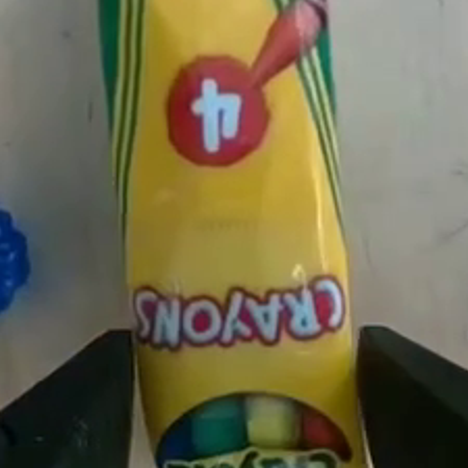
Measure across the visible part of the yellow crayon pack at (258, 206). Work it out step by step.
Real size ≈ 3.3 cm
Opposite edges: (118, 220), (338, 199)
Size in pixels = √((338 - 118)² + (220 - 199)²) = 221 px
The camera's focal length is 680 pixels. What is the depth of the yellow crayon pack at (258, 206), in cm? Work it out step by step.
Distance = focal length × real size / size in pixels = 680 × 3.3 / 221 = 10.2 cm
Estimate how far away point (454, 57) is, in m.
0.116
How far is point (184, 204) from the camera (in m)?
0.099
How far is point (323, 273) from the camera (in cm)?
9.8
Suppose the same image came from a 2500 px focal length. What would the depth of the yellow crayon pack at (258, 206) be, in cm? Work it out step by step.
Distance = focal length × real size / size in pixels = 2500 × 3.3 / 221 = 37.3 cm
